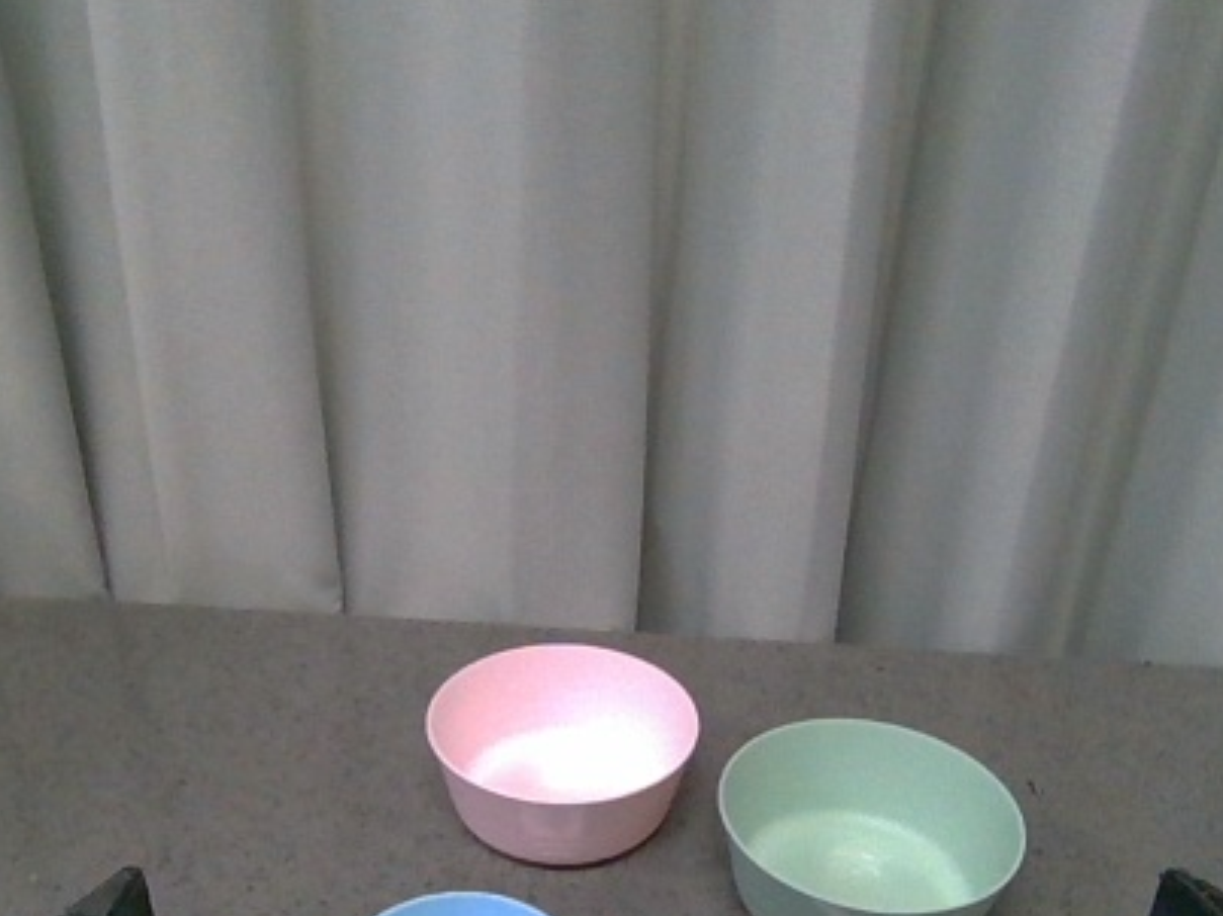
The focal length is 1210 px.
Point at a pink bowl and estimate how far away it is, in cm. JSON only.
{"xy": [562, 744], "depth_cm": 58.6}
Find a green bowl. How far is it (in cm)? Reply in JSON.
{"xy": [872, 835], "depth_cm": 52.6}
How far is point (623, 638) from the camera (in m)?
0.684
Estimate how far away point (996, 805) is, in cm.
48.4
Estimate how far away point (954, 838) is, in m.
0.502
